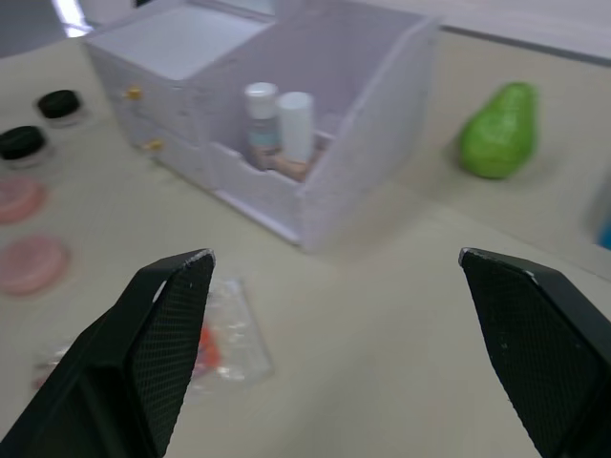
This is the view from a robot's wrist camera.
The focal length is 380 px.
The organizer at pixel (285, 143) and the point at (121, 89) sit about 20 centimeters from each other.
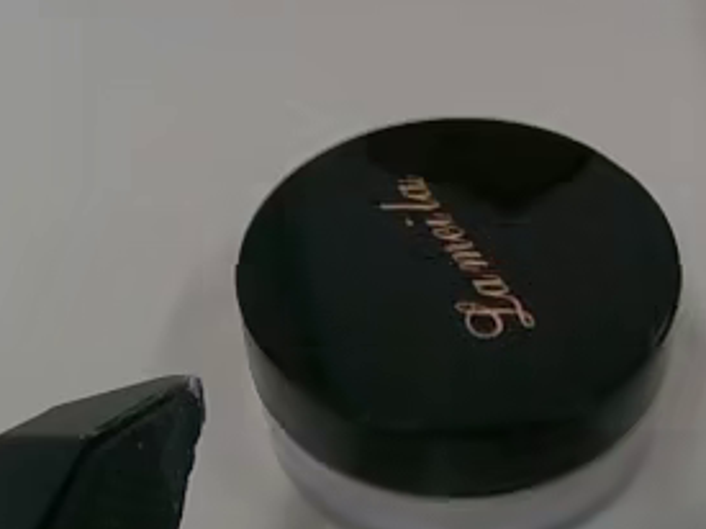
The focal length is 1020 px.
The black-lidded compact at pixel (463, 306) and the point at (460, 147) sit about 3 centimeters from each other.
